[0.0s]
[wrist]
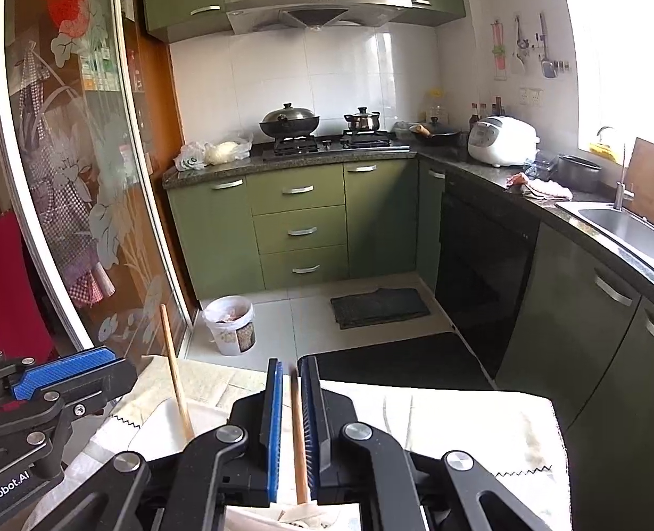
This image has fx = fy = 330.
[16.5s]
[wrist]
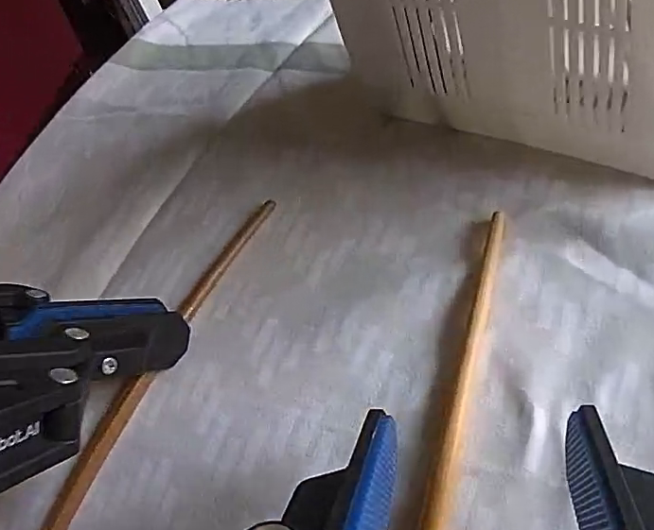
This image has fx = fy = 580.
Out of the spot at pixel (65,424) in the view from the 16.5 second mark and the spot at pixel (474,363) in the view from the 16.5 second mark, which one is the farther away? The spot at pixel (474,363) in the view from the 16.5 second mark.
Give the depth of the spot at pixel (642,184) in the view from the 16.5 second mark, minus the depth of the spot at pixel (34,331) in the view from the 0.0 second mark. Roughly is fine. -628 millimeters.
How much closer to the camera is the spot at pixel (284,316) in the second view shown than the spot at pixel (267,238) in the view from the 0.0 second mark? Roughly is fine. 1482 millimeters.
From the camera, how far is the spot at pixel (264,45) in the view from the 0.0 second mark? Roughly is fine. 1661 millimeters.
